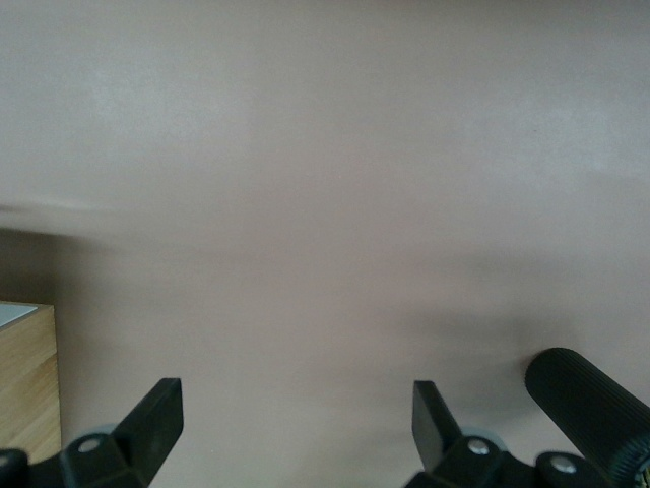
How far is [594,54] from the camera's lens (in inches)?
19.43

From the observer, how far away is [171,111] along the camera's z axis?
0.507 m

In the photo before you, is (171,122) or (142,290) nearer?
(171,122)

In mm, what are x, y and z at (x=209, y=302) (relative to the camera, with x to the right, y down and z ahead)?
(-169, 82, 563)

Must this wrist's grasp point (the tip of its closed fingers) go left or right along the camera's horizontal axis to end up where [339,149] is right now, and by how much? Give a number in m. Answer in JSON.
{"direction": "right", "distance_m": 0.027}

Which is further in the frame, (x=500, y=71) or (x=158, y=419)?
(x=500, y=71)

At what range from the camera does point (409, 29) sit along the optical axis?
487 mm

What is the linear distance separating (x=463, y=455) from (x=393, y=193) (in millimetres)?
451

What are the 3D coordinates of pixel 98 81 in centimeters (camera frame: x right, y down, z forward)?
(-29.5, -21.0, 49.9)

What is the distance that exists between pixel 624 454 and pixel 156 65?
698 mm

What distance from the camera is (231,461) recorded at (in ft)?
2.032

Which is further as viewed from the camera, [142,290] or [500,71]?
[142,290]

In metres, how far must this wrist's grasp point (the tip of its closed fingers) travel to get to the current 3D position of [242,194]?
0.402

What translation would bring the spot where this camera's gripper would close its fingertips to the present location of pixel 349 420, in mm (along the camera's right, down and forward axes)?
(45, 210, 440)

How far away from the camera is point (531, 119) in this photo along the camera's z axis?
510 millimetres

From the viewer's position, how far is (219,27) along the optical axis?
48.7 cm

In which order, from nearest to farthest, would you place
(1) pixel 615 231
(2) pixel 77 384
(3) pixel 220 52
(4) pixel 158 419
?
(4) pixel 158 419
(3) pixel 220 52
(1) pixel 615 231
(2) pixel 77 384

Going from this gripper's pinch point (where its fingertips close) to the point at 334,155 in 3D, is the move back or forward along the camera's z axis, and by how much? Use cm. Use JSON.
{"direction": "forward", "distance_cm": 35.6}

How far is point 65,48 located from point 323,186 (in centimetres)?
36.9

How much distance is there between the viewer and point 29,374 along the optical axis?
0.528m

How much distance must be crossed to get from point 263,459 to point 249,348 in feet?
0.630

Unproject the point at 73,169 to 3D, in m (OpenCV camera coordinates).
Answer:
(-0.341, -0.102, 0.523)

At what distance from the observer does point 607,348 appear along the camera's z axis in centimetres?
57.9

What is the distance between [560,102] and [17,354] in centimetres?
77.4

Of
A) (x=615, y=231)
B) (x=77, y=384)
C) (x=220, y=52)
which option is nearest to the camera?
(x=220, y=52)

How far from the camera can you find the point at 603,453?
0.426m

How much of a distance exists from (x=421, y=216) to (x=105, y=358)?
508 millimetres
